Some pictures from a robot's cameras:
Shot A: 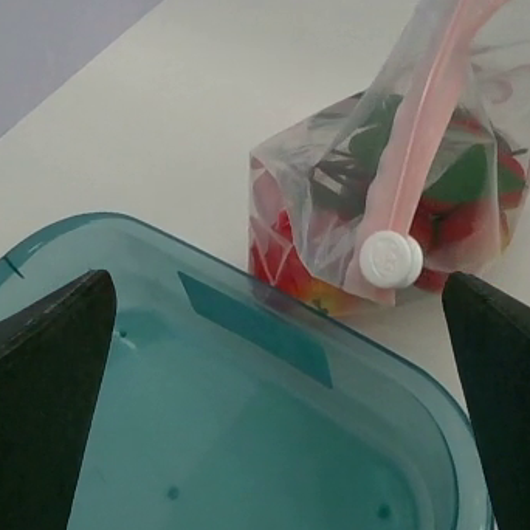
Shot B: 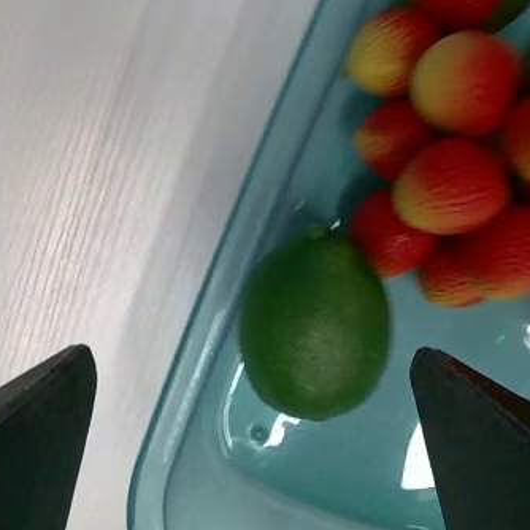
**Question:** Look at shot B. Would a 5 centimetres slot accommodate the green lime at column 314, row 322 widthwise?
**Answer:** no

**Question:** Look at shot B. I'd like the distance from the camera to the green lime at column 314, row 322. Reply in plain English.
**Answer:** Close to 24.8 centimetres.

